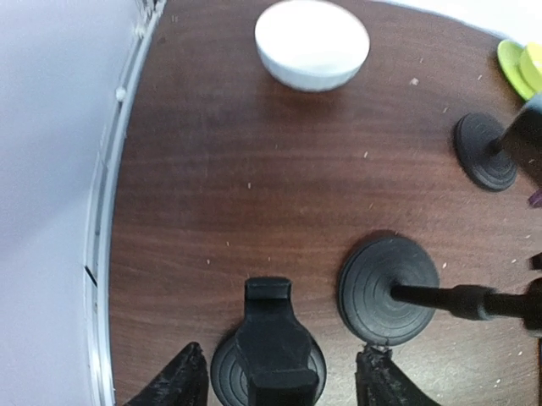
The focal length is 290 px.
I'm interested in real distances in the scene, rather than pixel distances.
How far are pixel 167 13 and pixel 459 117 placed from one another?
449 mm

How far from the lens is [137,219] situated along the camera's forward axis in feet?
0.907

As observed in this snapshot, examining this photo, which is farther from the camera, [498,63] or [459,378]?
[498,63]

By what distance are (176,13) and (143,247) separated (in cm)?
34.0

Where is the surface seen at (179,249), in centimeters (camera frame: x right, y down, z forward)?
(-9.9, 3.7, 27.2)

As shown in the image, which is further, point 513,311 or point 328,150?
point 328,150

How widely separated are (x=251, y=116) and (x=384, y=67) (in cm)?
19.2

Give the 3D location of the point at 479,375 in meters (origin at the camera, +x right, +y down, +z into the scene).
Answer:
(0.249, 0.203, 0.251)

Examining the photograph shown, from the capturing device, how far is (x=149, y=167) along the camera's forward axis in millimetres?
288

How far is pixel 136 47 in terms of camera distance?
369 millimetres

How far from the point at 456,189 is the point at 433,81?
0.155m

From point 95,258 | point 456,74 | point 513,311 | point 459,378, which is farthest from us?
point 456,74

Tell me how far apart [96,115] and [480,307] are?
0.442 metres

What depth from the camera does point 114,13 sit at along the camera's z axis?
300 millimetres

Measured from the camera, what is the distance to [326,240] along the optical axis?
279 mm

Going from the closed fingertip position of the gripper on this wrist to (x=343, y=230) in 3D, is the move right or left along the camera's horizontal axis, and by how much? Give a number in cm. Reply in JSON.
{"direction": "right", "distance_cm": 6.4}

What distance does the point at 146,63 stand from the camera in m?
0.317

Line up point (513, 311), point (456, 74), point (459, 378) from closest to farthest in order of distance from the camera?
point (513, 311)
point (459, 378)
point (456, 74)

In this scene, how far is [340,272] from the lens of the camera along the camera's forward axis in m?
0.272

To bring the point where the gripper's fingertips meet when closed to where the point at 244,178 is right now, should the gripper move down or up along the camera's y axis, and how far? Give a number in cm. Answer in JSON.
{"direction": "up", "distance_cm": 8.7}

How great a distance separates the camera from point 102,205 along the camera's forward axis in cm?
32.1

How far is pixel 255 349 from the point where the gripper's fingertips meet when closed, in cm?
1.9

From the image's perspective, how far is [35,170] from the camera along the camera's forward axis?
0.213m

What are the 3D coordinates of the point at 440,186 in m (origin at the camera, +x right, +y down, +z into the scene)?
(0.189, -0.030, 0.295)

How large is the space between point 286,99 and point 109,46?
273mm

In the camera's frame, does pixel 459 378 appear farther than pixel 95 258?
No

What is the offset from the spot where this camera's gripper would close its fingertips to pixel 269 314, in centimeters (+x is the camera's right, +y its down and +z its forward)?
(-0.6, -0.2, 4.4)
